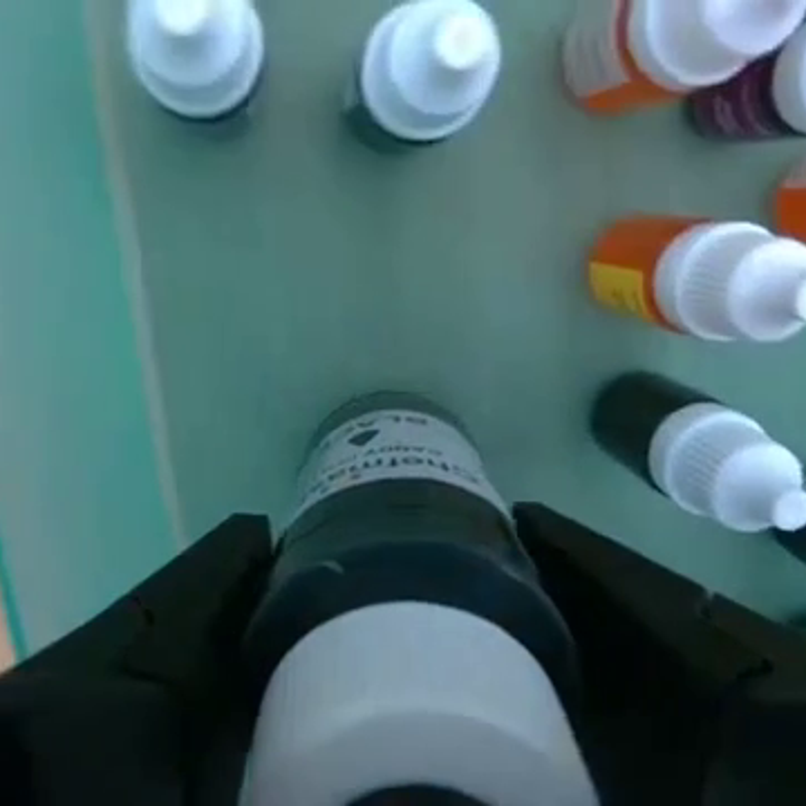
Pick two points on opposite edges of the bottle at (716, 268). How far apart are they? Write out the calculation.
Physical span ≈ 1.6 cm
Opposite edges: (710, 338), (720, 222)
Apparent span = √((720 − 710)² + (338 − 222)²) = 116 px
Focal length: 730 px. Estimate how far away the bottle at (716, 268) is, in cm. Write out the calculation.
Depth = focal length × physical span / apparent span = 730 × 1.6 / 116 = 10.1 cm
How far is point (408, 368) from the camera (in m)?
0.142
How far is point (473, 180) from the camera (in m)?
0.133
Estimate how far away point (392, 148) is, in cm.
12.9
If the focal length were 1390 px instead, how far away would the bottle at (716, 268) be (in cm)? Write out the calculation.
Depth = focal length × physical span / apparent span = 1390 × 1.6 / 116 = 19.2 cm
